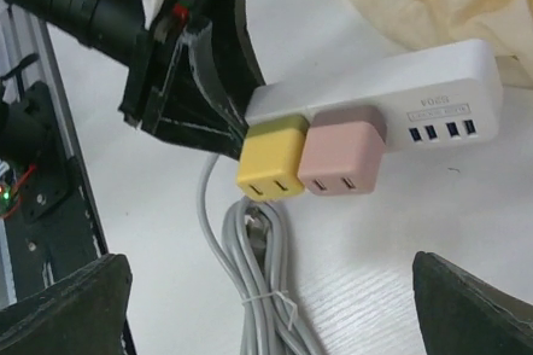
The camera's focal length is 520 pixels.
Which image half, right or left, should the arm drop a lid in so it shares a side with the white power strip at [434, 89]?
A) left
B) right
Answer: B
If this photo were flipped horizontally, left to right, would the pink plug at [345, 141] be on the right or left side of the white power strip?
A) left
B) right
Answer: B
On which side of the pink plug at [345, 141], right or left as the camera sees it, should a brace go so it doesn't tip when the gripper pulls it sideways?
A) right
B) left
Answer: B
